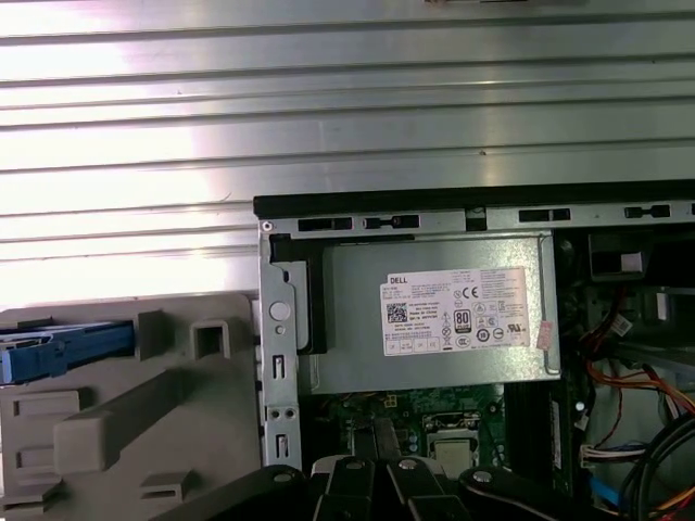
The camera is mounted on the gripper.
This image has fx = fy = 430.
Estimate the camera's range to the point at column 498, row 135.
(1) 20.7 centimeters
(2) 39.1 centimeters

2

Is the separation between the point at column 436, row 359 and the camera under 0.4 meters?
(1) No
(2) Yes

2

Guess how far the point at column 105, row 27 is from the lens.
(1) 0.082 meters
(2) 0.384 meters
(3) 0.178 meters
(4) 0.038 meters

2

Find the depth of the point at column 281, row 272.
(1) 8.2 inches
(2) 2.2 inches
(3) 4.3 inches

1

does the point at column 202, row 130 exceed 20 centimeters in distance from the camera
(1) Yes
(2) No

1

